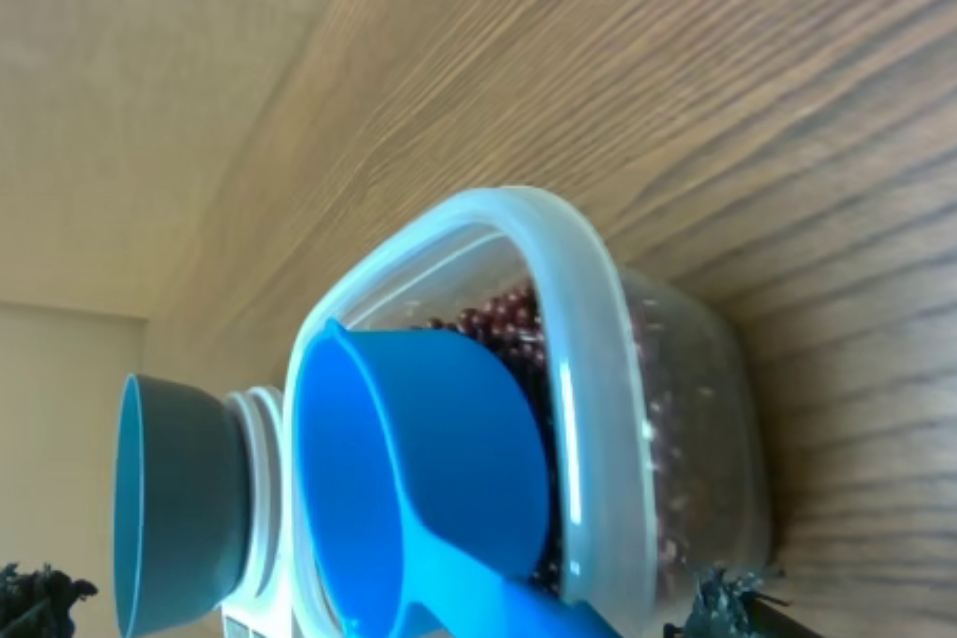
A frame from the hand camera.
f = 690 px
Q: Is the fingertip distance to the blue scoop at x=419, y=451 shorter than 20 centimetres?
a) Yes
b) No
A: a
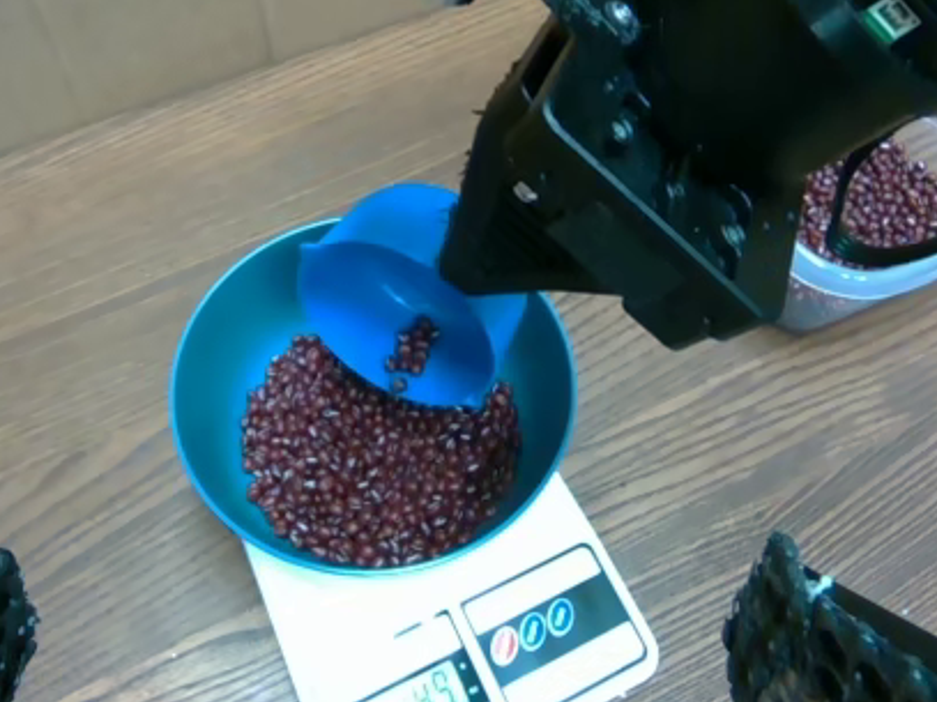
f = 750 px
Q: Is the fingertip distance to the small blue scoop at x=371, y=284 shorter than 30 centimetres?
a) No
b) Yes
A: b
